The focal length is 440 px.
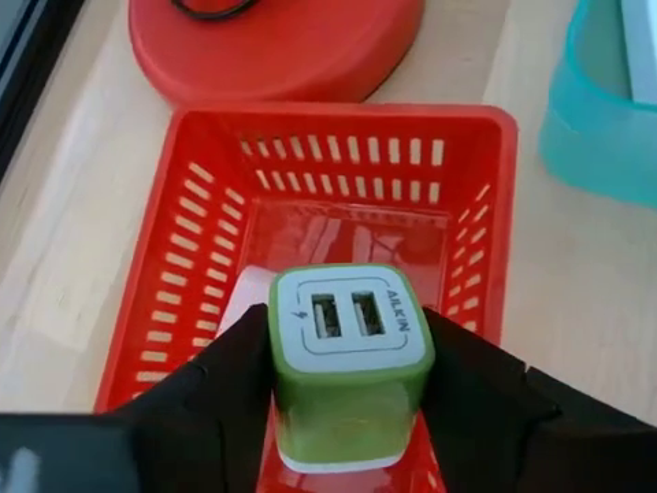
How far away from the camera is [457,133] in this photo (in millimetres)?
134

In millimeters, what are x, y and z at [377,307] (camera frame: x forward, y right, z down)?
(87, 9, 12)

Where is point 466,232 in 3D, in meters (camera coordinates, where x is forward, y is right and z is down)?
(0.155, 0.046, -0.005)

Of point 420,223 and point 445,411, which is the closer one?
point 445,411

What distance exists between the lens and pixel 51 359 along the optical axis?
0.629ft

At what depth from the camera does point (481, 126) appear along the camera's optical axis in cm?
13.0

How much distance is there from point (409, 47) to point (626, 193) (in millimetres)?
102

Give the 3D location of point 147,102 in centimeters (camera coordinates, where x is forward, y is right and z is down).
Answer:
(22.1, -9.3, -7.4)

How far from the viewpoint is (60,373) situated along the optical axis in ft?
0.621

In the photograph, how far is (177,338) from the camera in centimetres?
15.2

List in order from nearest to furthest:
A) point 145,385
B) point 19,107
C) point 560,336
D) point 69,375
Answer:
point 145,385 → point 560,336 → point 69,375 → point 19,107

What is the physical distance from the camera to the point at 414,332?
0.277ft

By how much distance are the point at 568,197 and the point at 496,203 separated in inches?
2.71

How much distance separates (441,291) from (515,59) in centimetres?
10.5

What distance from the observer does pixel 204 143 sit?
0.501 ft

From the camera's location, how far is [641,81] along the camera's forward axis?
0.172 m

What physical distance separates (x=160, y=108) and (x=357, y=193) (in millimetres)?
115

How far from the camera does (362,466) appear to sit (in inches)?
3.98

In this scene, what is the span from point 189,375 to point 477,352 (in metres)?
0.050

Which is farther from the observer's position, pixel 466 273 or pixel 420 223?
pixel 420 223

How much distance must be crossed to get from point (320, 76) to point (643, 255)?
0.443 feet

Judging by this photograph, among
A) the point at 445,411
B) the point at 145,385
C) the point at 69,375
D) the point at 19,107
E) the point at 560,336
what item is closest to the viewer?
the point at 445,411

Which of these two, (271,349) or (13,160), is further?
(13,160)
